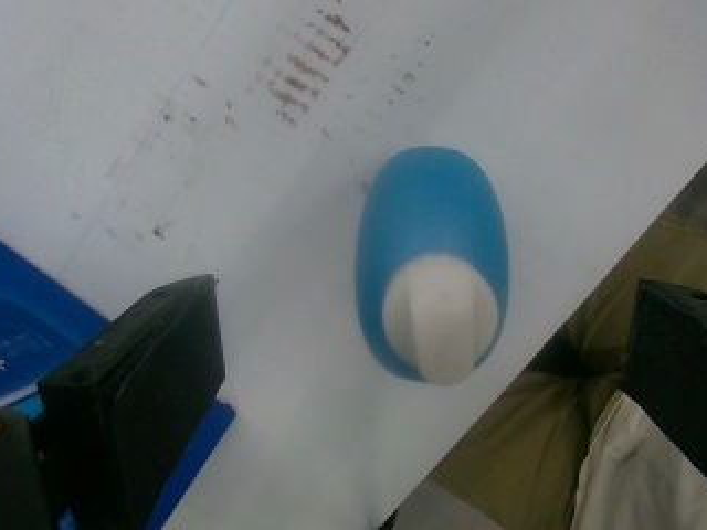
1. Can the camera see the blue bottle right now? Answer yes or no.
yes
